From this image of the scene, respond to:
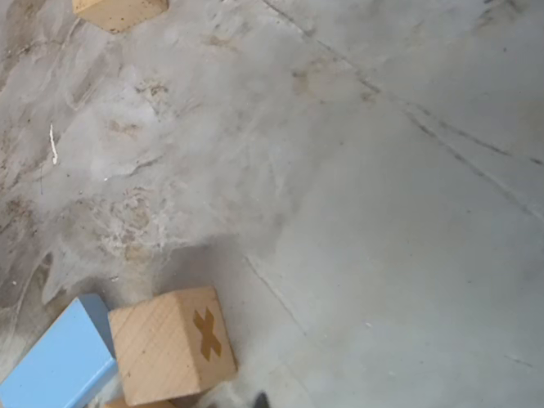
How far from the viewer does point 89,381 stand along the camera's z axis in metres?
0.21

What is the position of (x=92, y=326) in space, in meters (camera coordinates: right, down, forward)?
(-0.071, 0.046, 0.214)

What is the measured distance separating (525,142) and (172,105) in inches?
4.66

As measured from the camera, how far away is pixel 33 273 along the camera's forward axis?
9.58 inches

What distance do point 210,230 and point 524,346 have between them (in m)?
0.10

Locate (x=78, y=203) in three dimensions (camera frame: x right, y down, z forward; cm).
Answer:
(-8.7, 0.0, 23.7)

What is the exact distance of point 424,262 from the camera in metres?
0.19

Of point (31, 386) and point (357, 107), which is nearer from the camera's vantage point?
point (357, 107)

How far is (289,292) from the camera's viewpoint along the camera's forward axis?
0.674 ft

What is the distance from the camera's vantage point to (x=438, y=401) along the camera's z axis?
19.0cm

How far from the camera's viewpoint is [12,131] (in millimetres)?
253

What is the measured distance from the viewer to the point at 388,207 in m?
0.20

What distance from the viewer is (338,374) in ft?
0.65

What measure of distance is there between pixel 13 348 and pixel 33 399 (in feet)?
0.11

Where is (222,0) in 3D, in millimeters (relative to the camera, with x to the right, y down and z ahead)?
(-20, -76, 218)

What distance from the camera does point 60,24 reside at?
0.25 meters

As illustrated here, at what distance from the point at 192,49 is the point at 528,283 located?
13.2cm

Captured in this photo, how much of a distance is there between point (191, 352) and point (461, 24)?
12.9cm

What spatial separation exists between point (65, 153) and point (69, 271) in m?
0.05

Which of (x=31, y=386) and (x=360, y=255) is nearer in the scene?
(x=360, y=255)
